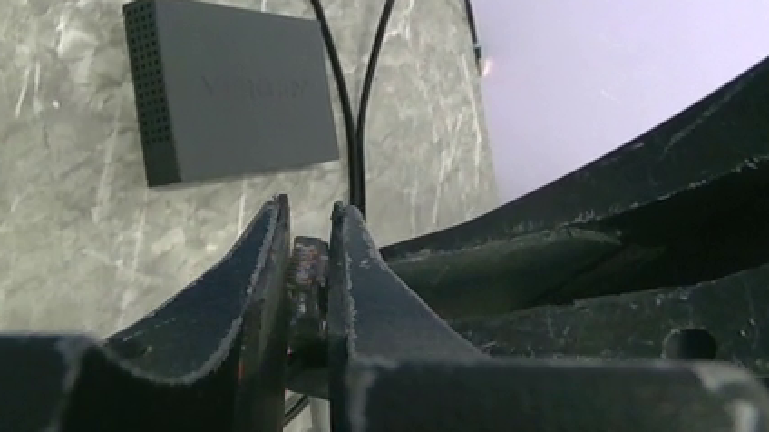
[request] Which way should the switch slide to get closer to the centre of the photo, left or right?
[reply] right
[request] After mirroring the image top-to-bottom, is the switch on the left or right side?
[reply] left
